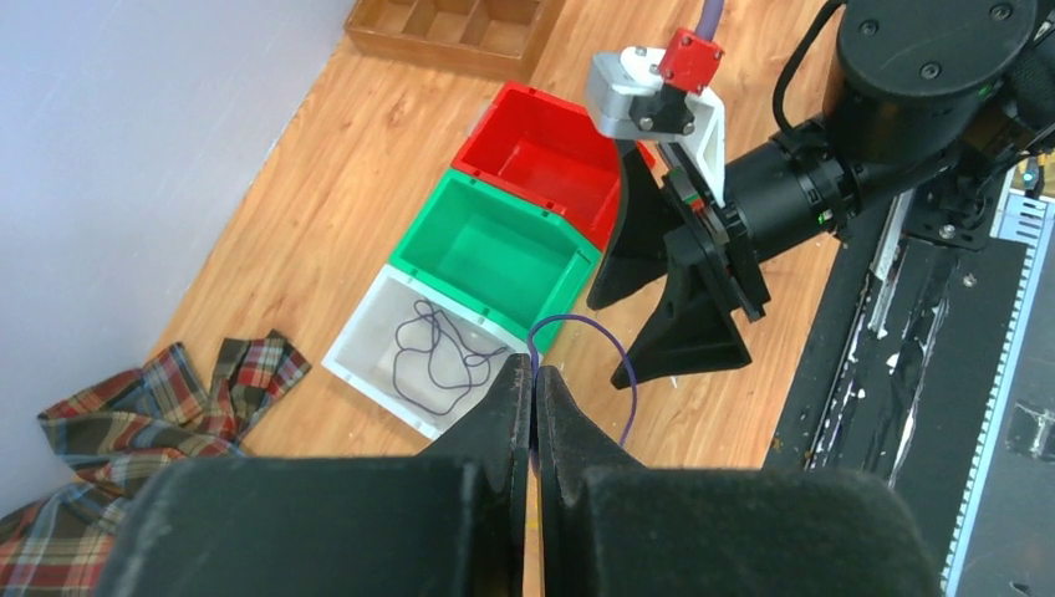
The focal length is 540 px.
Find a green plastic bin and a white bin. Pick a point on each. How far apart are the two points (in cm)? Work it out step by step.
Green plastic bin: at (495, 251), depth ~ 61.2 cm
White bin: at (363, 351), depth ~ 56.6 cm
Offset in the image plane ~ 17.4 cm
Depth offset = 61.2 - 56.6 = 4.6 cm
Distance = sqrt(offset in the image plane**2 + depth offset**2) = sqrt(17.4**2 + 4.6**2) = 18.0 cm
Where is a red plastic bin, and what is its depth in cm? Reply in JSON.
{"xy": [536, 152], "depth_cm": 64.3}
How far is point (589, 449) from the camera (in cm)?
8.4
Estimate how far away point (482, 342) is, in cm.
58.3
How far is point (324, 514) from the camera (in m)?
0.03
